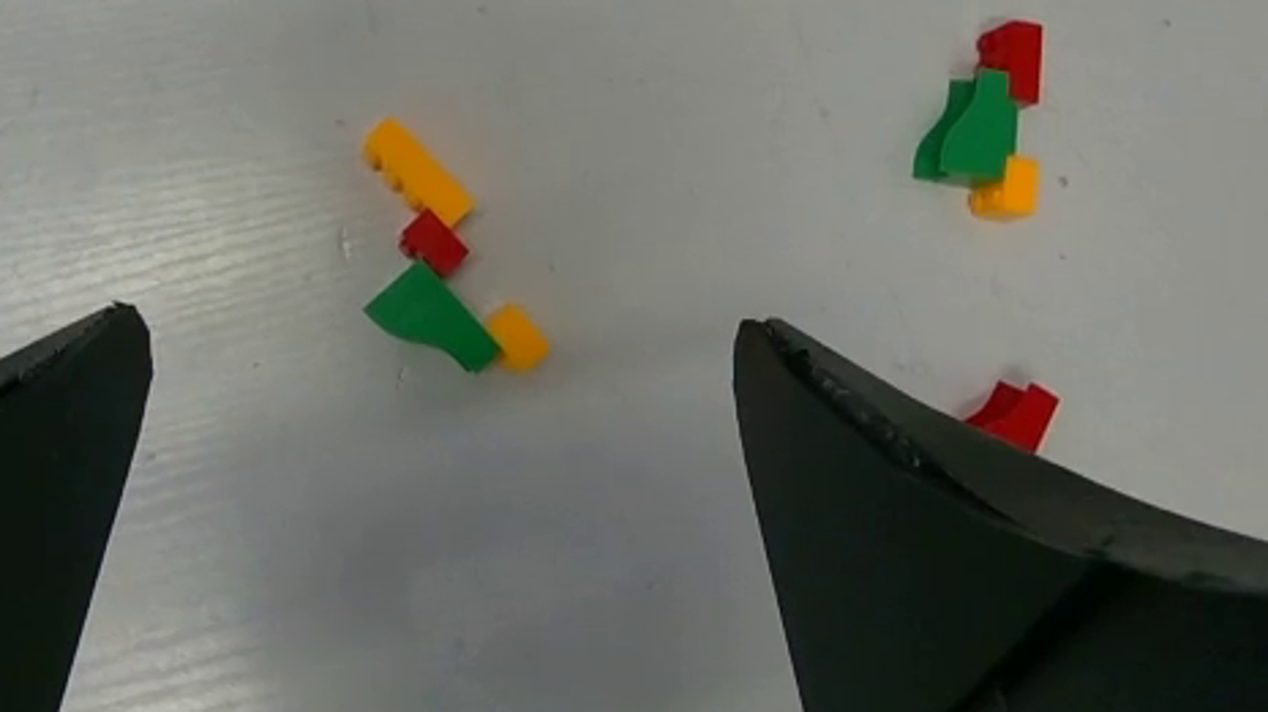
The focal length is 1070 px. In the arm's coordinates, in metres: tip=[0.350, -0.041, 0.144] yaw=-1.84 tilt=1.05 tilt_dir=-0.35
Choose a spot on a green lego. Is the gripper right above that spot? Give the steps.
Green lego: at (418, 312)
Going straight down, the gripper lands at: (390, 360)
Gap right in the image: about 0.006 m
Gap up in the image: about 0.012 m
Image right, in the arm's axes = (cos(yaw), sin(yaw)) = (cos(-1.84), sin(-1.84)) = (-0.266, -0.964)
Image up, in the arm's axes = (-sin(yaw), cos(yaw)) = (0.964, -0.266)
Move = gap right * image right + gap up * image up = 0.006 * (-0.266, -0.964) + 0.012 * (0.964, -0.266) = (0.010, -0.009) m
Target = tip + move = (0.350, -0.041) + (0.010, -0.009) = (0.360, -0.050) m
Distance to move = sqrt(0.010^2 + (-0.009)^2) = 0.013 m
Lined up (within 0.02 m)? 0.013 < 0.02, so yes
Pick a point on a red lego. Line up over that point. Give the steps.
Red lego: at (1013, 47)
Going straight down, the gripper lands at: (390, 360)
Gap right in the image: about 0.176 m
Gap up in the image: about 0.091 m
Image right, in the arm's axes = (cos(yaw), sin(yaw)) = (cos(-1.84), sin(-1.84)) = (-0.266, -0.964)
Image up, in the arm's axes = (-sin(yaw), cos(yaw)) = (0.964, -0.266)
Move = gap right * image right + gap up * image up = 0.176 * (-0.266, -0.964) + 0.091 * (0.964, -0.266) = (0.041, -0.194) m
Target = tip + move = (0.350, -0.041) + (0.041, -0.194) = (0.391, -0.235) m
Distance to move = sqrt(0.041^2 + (-0.194)^2) = 0.198 m
Lined up before moving (within 0.02 m)? 0.198 >= 0.02, so no
